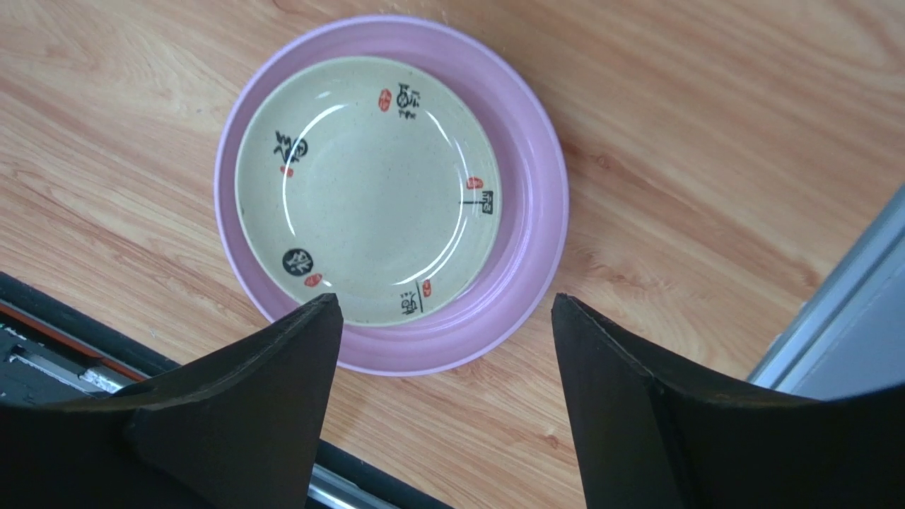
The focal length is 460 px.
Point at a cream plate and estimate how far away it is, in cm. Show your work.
Pixel: (367, 191)
Opposite edges: (244, 136), (493, 243)
Apparent size = √((493 - 244)² + (243 - 136)²) = 271 px
Actual size ≈ 15.4 cm
Depth = focal length × actual size / apparent size = 460 × 15.4 / 271 = 26.1 cm
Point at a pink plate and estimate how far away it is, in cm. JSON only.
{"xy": [526, 212], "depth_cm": 26.2}
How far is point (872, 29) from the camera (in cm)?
23.1
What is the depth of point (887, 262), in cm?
28.2
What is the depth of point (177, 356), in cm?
32.1
